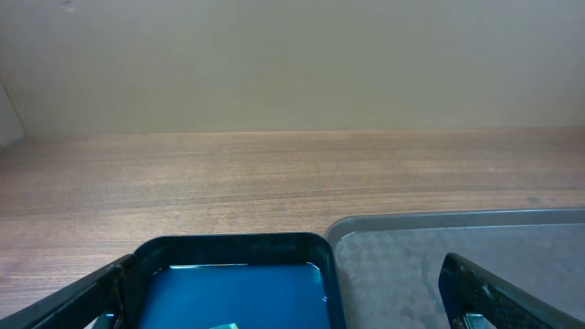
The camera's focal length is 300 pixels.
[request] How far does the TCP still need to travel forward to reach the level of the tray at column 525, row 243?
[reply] 18.9cm
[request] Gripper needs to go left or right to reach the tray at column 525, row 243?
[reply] Right
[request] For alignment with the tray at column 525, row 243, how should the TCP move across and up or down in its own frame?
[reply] Right 26.3cm, then down 15.4cm
